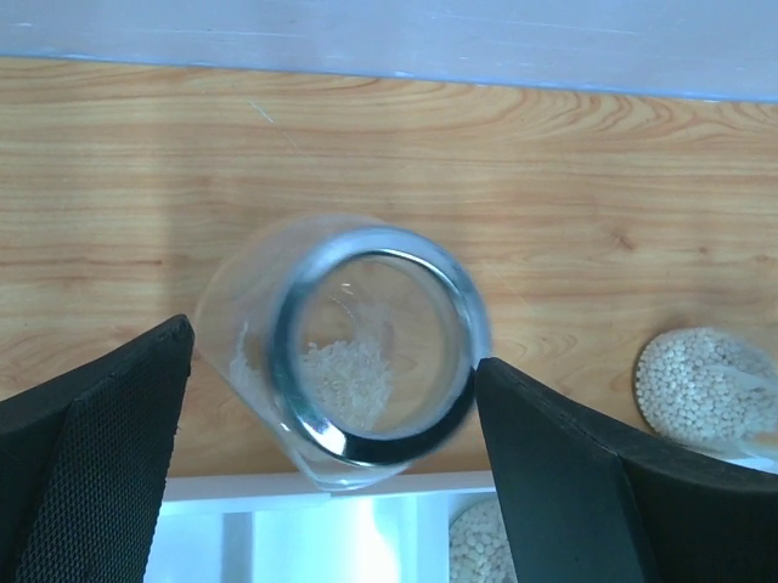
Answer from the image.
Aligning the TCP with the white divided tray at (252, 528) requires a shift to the left.
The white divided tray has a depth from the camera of 23 cm.
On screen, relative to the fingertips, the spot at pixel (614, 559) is lower.
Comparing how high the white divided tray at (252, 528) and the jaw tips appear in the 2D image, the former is lower.
